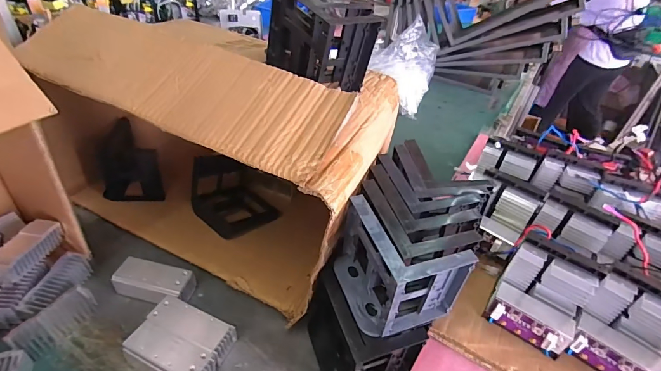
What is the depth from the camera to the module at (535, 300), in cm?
48.7
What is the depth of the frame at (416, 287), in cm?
39.5
